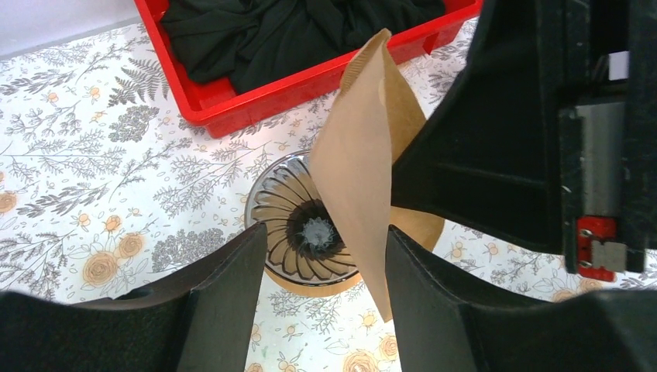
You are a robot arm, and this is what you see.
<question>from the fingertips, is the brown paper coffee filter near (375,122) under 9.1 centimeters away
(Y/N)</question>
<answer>Y</answer>
